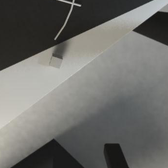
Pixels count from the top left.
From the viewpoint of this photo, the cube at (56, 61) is 38.7 cm away.
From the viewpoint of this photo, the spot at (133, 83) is 121.7 cm away.
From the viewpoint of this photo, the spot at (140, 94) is 125.6 cm away.
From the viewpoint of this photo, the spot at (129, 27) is 40.1 cm away.
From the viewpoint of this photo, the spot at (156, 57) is 116.2 cm away.
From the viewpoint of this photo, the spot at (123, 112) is 130.0 cm away.
